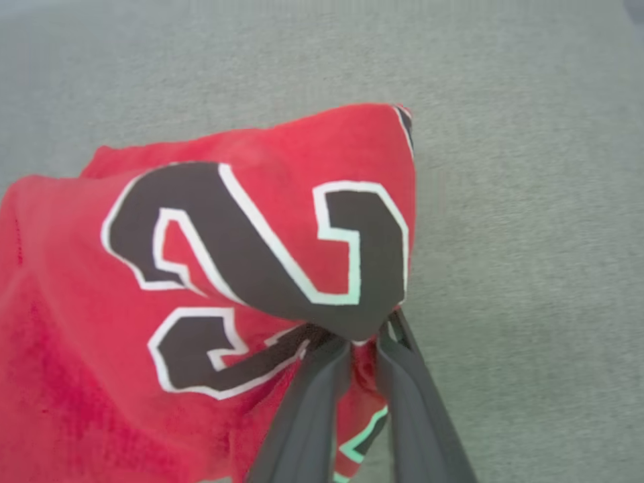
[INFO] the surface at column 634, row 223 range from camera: 16.6 cm
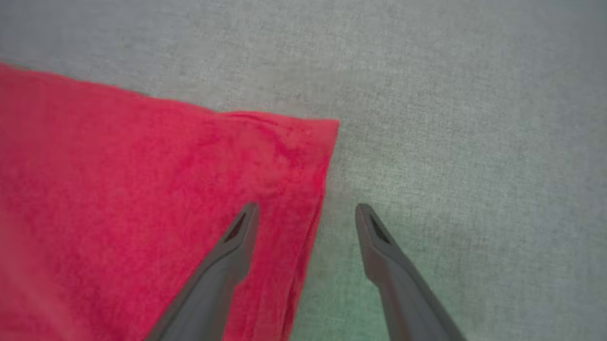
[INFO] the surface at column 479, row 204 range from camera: 12.8 cm
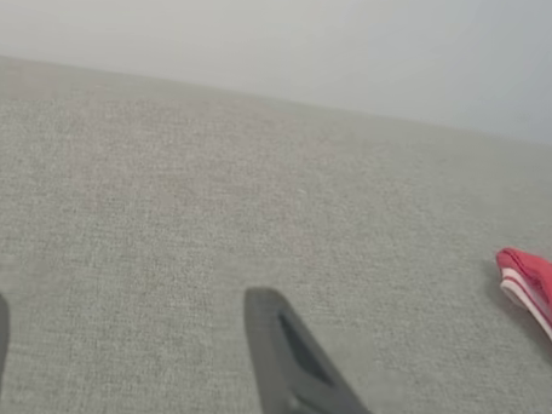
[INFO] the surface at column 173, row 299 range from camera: 23.8 cm
